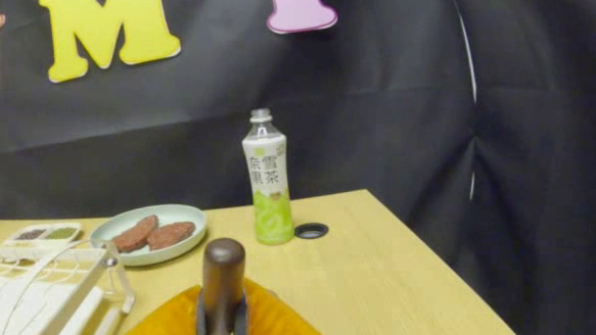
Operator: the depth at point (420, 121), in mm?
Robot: Roughly 797 millimetres
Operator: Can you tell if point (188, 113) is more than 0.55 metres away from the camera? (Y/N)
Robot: Y
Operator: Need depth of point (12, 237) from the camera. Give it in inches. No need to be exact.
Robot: Roughly 18 inches
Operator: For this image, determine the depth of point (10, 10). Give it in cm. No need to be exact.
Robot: Roughly 52 centimetres
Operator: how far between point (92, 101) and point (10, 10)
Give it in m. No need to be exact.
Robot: Roughly 0.43 metres
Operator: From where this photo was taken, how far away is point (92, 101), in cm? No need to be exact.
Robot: Roughly 66 centimetres
